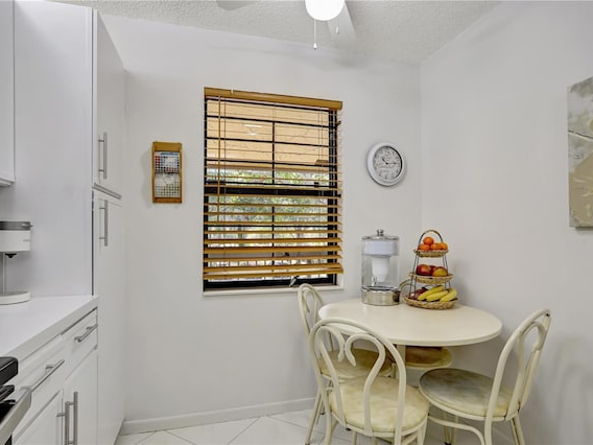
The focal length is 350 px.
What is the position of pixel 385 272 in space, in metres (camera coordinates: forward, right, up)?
(2.29, 0.58, -0.32)

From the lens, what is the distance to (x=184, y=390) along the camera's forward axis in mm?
2262

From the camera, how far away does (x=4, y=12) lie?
150 cm

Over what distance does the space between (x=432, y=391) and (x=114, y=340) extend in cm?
166

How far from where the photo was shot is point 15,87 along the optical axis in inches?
61.1

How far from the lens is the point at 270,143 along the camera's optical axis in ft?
8.24

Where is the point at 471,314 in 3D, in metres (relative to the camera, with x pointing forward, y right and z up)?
(1.98, 0.98, -0.52)

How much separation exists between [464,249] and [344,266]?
0.82 m

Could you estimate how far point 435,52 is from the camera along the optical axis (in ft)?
8.60

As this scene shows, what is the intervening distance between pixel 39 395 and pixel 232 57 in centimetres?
213

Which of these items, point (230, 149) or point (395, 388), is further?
point (230, 149)

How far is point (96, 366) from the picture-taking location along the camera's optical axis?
1.59 m

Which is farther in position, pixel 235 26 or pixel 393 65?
pixel 393 65

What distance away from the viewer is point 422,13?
2.14 metres

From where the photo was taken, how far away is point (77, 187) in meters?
1.61

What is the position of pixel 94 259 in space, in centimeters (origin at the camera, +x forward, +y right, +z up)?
(162, -93, -17)

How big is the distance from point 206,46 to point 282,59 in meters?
0.52

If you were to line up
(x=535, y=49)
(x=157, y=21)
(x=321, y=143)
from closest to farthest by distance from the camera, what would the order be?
(x=535, y=49)
(x=157, y=21)
(x=321, y=143)

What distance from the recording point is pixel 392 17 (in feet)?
7.13

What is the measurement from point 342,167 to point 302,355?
4.54ft

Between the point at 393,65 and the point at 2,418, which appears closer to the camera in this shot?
the point at 2,418

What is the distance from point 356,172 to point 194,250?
1290mm

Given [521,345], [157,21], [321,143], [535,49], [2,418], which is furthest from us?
[321,143]
